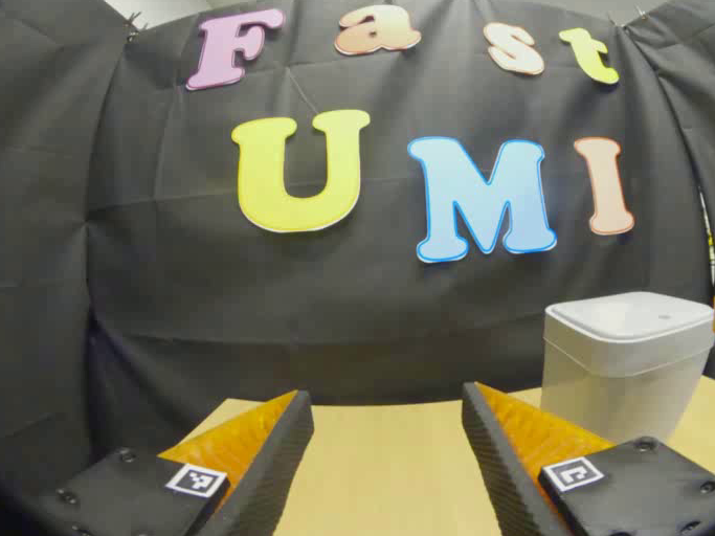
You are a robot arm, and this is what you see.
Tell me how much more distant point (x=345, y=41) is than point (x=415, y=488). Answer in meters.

My estimate is 0.359 m.

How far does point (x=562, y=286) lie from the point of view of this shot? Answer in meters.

Point (x=562, y=286) sits about 0.759 m away.

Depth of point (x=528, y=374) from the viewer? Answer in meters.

Close to 0.753 m.

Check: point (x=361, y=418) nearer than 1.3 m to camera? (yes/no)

yes

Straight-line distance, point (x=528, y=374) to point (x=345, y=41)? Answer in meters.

I get 1.179 m.

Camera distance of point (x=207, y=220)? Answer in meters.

The camera is 0.772 m from point (x=207, y=220).

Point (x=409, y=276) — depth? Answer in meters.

I'd say 0.760 m.

